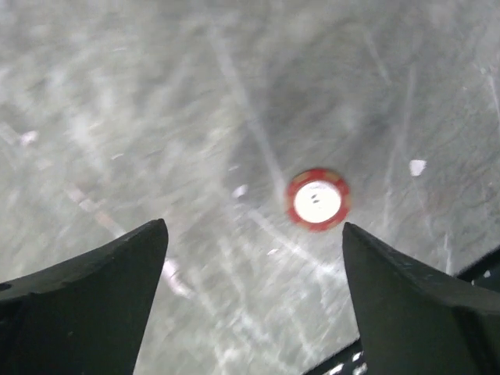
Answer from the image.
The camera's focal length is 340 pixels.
[request] My fingers vs the red poker chip: how far apart, left to right?
[reply] 36 millimeters to the right
[request] Would the hand remain short of the red poker chip following a 90 millimeters forward move along its axis?
[reply] No
